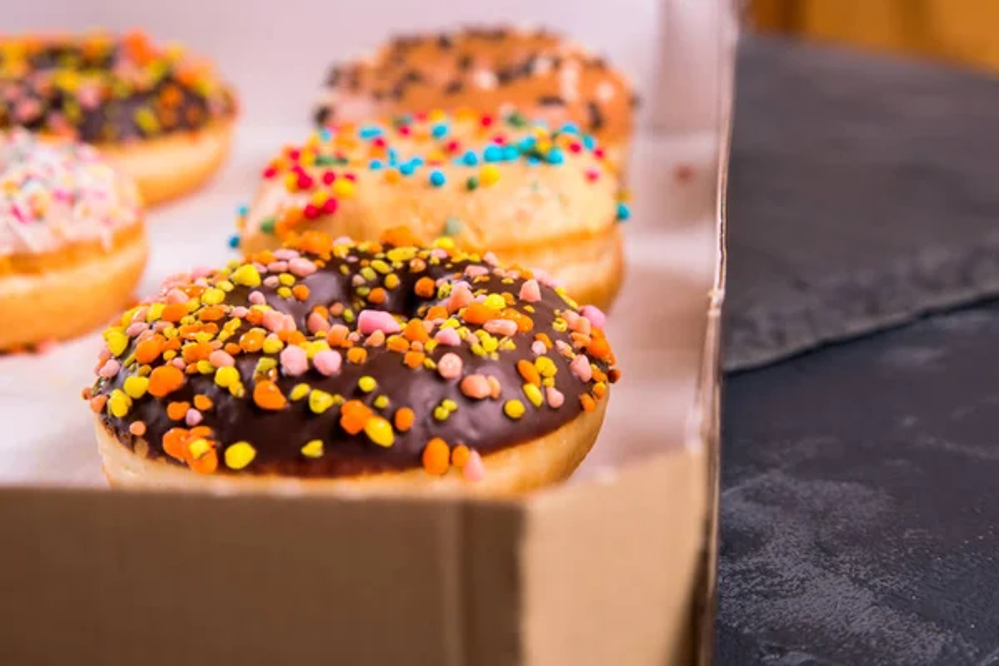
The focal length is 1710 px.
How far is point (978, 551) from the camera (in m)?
0.287
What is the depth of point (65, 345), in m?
0.384
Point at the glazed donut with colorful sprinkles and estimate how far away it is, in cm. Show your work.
Location: (353, 375)
Edge pixels: (84, 395), (613, 365)
Apparent span = √((613 − 84)² + (395 − 365)²) = 530 px
Physical span ≈ 9.0 cm
Distance = focal length × physical span / apparent span = 1710 × 9.0 / 530 = 29.0 cm
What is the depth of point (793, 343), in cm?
37.2
